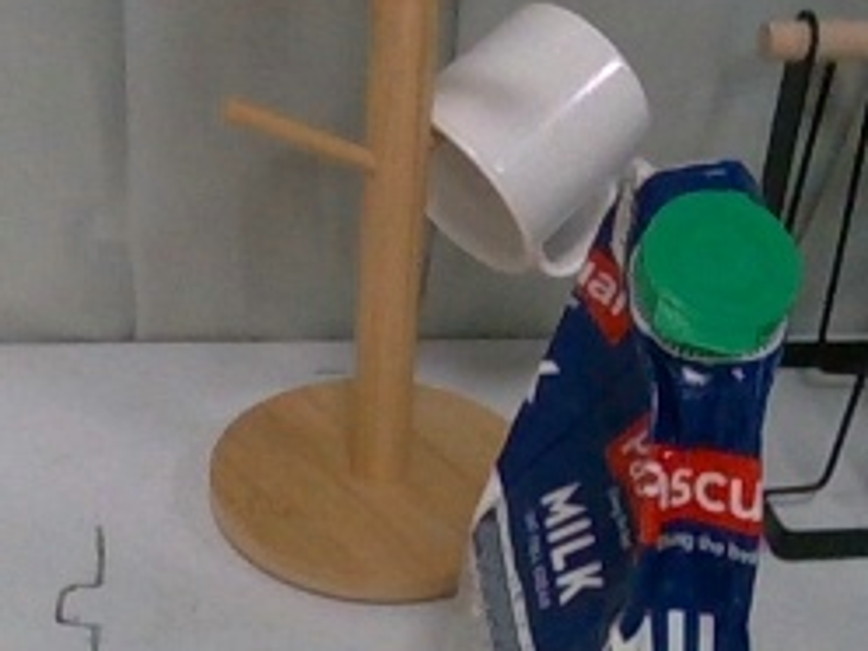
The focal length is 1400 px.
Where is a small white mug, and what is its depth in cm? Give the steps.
Position in the image: (537, 110)
Edges: (469, 254), (585, 23)
Size in the image = sqrt((585 - 469)^2 + (254 - 23)^2) = 258 px
Actual size: about 8.9 cm
Depth = focal length * actual size / size in the image = 1400 * 8.9 / 258 = 48.3 cm
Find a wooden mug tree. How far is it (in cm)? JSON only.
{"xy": [348, 477], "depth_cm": 51.6}
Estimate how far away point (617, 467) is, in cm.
28.1
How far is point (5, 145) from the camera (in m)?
0.545
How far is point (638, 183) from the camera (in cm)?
29.0
